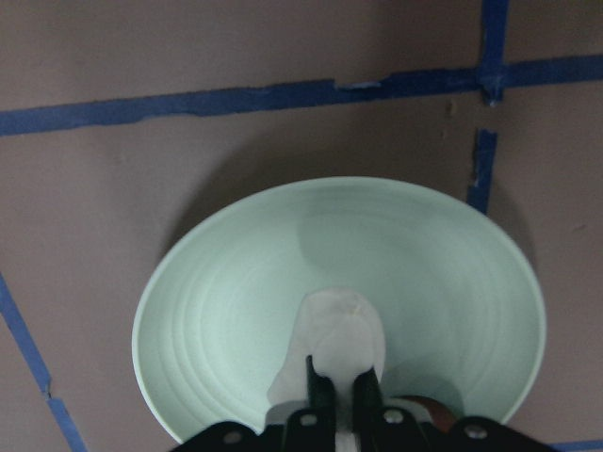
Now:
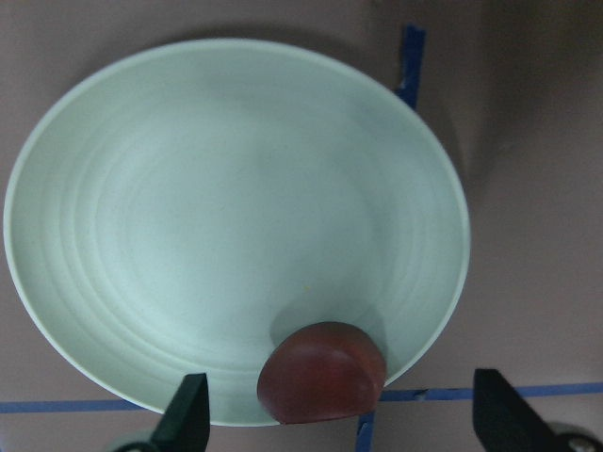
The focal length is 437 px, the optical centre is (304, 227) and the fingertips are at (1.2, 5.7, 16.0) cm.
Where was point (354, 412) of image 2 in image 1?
out of view
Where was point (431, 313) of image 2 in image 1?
[509, 385]
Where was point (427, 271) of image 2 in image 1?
[504, 348]
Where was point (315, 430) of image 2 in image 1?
out of view
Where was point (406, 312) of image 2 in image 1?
[483, 383]
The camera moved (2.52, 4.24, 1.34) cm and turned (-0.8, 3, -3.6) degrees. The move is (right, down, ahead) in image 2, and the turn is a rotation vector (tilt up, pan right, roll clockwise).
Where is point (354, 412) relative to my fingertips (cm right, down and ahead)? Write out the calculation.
Match in image 1: out of view, so can't triangulate
Depth ≈ 20.9 cm
Right of the camera = (x − centre x) × depth / focal length = (354 − 304) × 20.9 / 437 = 2.4 cm
Down from the camera = (y − centre y) × depth / focal length = (412 − 227) × 20.9 / 437 = 8.8 cm
Offset = (right, down, depth) − fingertips = (2.4, 8.8, 20.9) − (1.2, 5.7, 16.0) = (1.2, 3.1, 4.9) cm
Between the fingers? no
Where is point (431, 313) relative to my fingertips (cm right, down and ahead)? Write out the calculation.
Match in image 1: (509, 385)
Lens distortion: small
Without the rotation = (509, 385) rotated by (0.8, -3, 3.6) degrees = (471, 386)
Parallax in y = 386 − 313 = 73 px
Pixels from centre = 386 − 227 = 159 px
Depth = (focal length × move down − pixels from centre × move ahead) / parallax = (437 × 4.24 − 159 × 1.34) / 73 = (1852.88 − 213.06) / 73 = 1639.82 / 73 = 22.5 cm
Right of the camera = (x − centre x) × depth / focal length = (431 − 304) × 22.5 / 437 = 6.5 cm
Down from the camera = (y − centre y) × depth / focal length = (313 − 227) × 22.5 / 437 = 4.4 cm
Offset = (right, down, depth) − fingertips = (6.5, 4.4, 22.5) − (1.2, 5.7, 16.0) = (5.3, -1.3, 6.5) cm
Between the fingers? no
